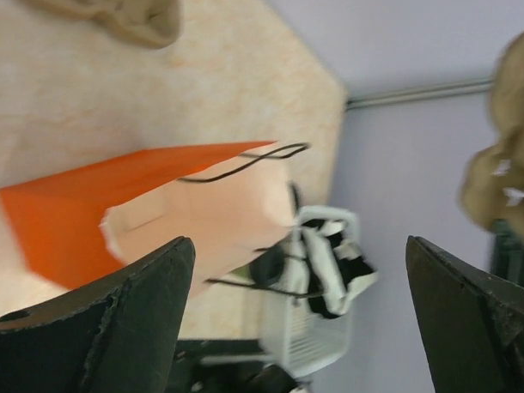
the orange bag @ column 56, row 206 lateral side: left
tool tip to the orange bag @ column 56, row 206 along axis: 127 mm
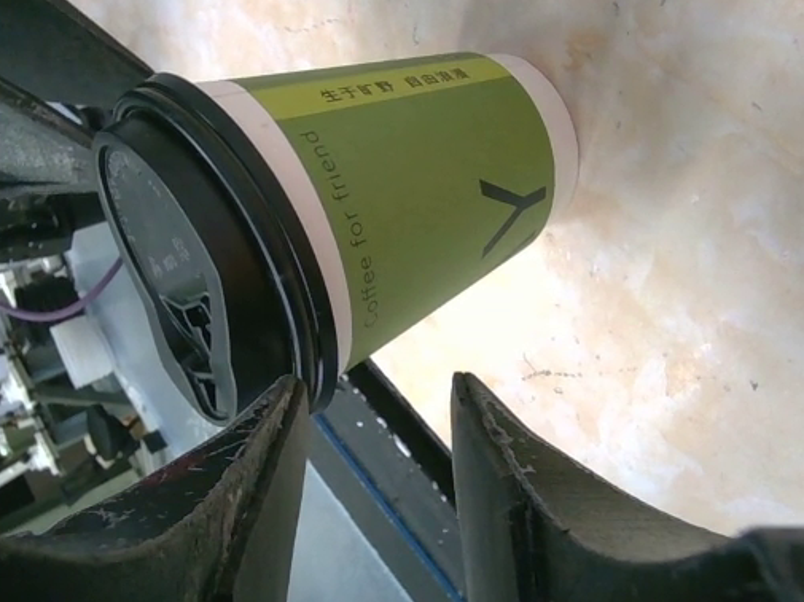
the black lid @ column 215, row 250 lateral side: left
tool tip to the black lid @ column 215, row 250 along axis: 13 mm
